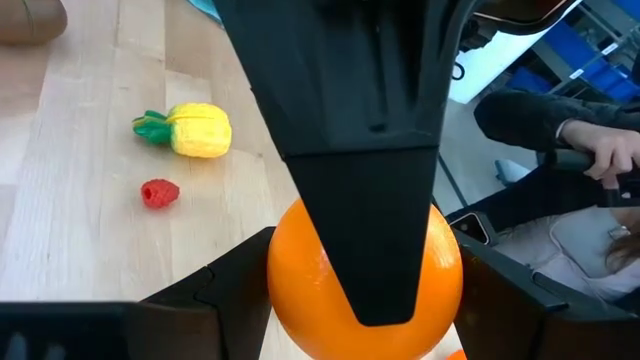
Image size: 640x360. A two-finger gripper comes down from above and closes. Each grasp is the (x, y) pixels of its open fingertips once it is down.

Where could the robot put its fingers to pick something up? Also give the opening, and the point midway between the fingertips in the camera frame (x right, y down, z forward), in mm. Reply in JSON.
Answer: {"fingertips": [[167, 106], [216, 174]], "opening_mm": 82, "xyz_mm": [-119, -39, 291]}

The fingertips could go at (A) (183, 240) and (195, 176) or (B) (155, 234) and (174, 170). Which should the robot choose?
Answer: B

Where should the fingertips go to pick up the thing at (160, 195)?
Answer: [[150, 226], [165, 173]]

